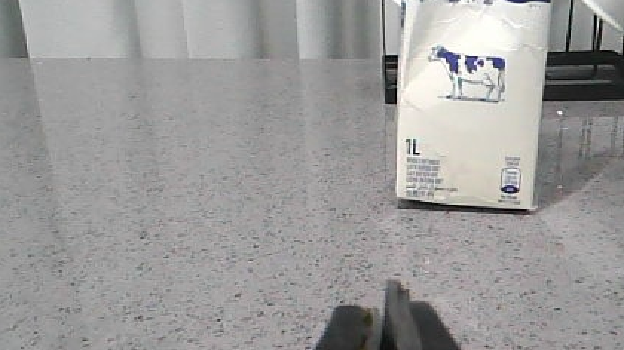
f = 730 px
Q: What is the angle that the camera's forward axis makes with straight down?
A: 69 deg
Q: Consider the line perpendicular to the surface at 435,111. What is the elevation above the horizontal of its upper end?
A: 1 deg
